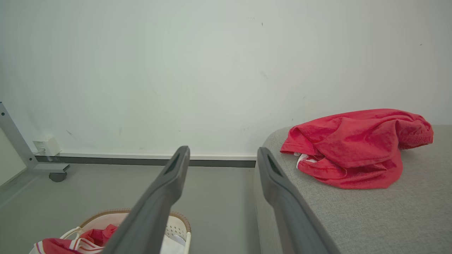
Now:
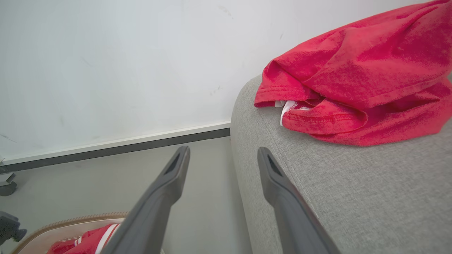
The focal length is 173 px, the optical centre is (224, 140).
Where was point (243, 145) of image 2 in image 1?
hidden
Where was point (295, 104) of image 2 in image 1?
[307, 156]
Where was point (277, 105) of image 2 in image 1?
[295, 154]
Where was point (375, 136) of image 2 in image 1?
[349, 183]
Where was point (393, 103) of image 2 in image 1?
[362, 167]
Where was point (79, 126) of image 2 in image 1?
[132, 137]
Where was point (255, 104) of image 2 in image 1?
[281, 151]
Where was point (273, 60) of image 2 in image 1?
[296, 127]
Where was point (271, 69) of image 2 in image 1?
[294, 132]
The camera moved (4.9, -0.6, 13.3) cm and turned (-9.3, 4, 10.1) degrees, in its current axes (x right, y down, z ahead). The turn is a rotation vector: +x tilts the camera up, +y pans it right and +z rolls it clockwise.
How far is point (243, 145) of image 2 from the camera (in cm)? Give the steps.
In image 1: hidden, so can't triangulate
Estimated depth ~ 26.2 cm
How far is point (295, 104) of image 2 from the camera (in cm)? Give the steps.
In image 1: (307, 156)
Lens distortion: small
Without the rotation = (307, 156) rotated by (9.3, -4, -10.1) degrees = (292, 115)
Shift in y = 115 - 104 = 11 px
Pixels from centre = 115 - 140 = -25 px
Depth = (focal length * move down - pixels from centre * move ahead) / shift = (173 * (-0.6) - (-25) * 13.3) / 11 = (-103.8 - (-332.5)) / 11 = 228.7 / 11 = 20.8 cm
